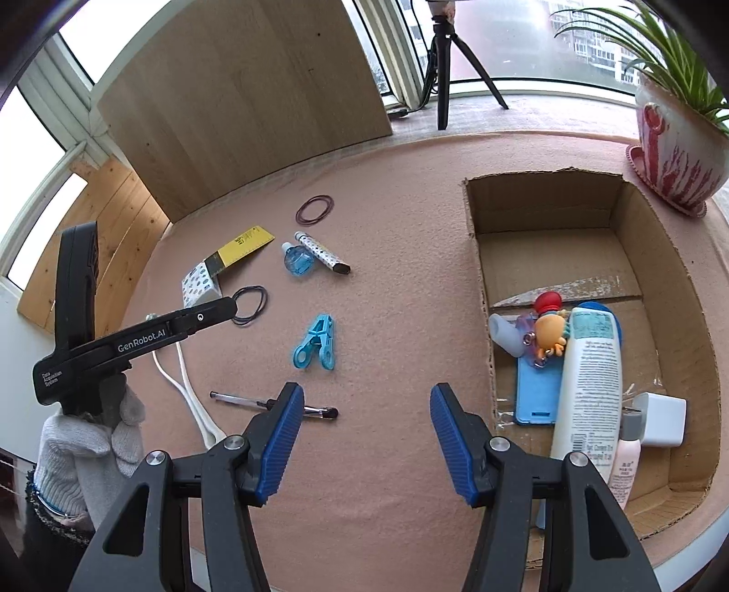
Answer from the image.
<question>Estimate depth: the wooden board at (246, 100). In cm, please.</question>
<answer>About 33.0 cm.</answer>
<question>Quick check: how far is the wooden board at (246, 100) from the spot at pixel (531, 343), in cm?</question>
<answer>Close to 51.0 cm.</answer>
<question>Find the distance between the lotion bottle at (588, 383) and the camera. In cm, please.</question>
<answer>It's roughly 12.3 cm from the lens.</answer>
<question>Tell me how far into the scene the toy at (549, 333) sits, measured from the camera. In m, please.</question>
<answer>0.153 m, roughly.</answer>
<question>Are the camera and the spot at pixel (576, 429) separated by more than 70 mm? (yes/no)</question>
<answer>yes</answer>
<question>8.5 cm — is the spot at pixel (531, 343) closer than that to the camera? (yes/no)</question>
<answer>no</answer>
